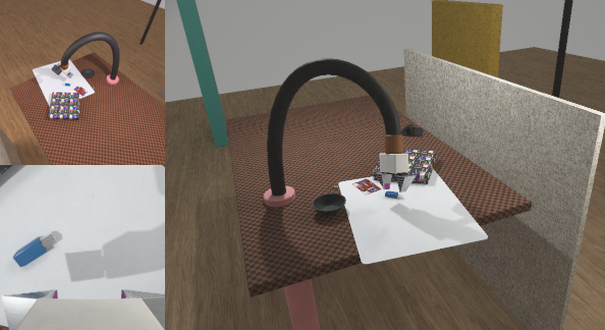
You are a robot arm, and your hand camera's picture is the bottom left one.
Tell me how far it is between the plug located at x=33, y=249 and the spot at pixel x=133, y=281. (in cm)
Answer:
15.4 centimetres
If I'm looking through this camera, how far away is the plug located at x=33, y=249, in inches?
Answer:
6.4 inches
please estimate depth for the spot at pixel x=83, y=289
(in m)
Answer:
0.210 metres
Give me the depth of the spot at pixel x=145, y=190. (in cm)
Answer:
17.9 centimetres
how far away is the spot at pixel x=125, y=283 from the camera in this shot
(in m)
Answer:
0.224 metres
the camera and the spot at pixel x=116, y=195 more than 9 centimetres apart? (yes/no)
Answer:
Yes
